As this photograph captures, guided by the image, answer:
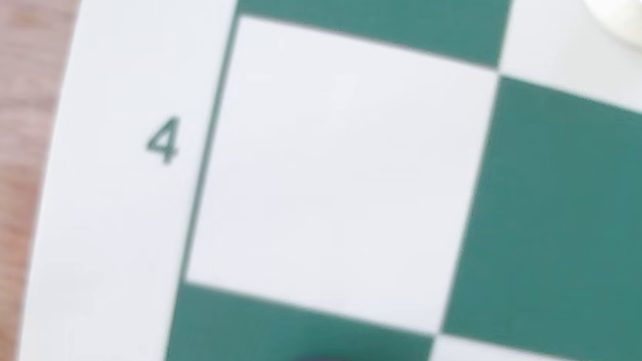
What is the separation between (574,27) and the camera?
0.419 feet

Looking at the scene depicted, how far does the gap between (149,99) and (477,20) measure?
47 millimetres

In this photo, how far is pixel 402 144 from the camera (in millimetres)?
130

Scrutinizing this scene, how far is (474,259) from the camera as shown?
0.131m

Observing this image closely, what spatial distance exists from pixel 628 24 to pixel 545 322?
4.4 cm

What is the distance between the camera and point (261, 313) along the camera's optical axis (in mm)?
133

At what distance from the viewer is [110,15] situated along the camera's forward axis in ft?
0.428

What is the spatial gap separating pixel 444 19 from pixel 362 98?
0.052ft

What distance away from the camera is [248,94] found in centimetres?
13.1

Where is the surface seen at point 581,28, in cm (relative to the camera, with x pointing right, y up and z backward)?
(3.7, 2.2, -12.8)

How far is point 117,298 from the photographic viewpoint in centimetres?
13.4

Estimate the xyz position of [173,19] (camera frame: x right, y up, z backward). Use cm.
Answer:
(-2.1, 2.3, -13.0)

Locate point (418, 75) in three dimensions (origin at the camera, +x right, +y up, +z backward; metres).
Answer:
(0.013, 0.015, -0.130)

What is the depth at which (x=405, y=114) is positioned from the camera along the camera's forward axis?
0.427ft

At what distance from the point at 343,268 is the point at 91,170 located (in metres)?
0.038

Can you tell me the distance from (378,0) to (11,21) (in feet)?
0.175

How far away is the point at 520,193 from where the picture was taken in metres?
0.130
